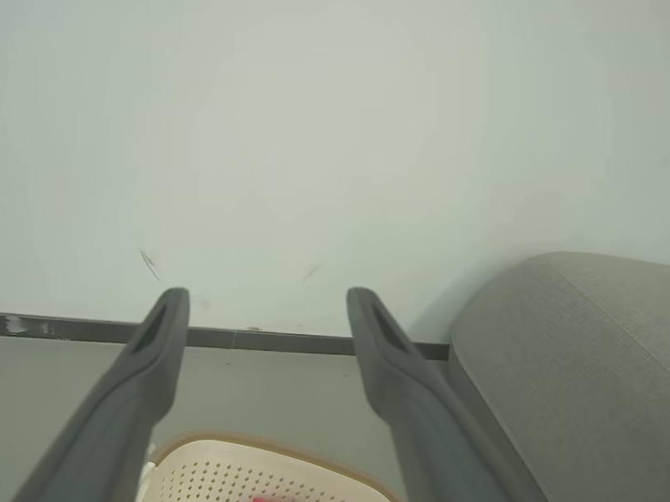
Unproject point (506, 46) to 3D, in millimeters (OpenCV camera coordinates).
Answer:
(195, -237, 485)

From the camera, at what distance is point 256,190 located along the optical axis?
520 mm

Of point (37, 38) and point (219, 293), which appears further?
point (219, 293)

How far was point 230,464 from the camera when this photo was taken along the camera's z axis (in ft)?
1.363

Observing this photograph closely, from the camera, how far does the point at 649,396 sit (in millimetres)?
473

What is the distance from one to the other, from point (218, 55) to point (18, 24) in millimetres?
195

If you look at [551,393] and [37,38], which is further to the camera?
[551,393]

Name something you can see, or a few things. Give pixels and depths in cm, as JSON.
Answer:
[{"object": "basket", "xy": [212, 484], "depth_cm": 42.9}]

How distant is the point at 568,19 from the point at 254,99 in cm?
36.9

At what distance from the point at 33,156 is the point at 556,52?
626 millimetres

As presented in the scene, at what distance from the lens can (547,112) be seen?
0.557 meters

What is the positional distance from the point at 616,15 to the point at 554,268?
323mm

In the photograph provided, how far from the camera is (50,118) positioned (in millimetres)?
394

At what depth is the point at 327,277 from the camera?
654mm

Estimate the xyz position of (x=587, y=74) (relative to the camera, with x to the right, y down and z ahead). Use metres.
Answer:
(0.314, -0.221, 0.537)

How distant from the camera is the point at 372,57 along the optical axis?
0.451 metres

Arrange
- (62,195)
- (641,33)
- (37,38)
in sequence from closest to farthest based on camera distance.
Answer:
1. (37,38)
2. (62,195)
3. (641,33)

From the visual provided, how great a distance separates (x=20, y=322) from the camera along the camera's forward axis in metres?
0.540
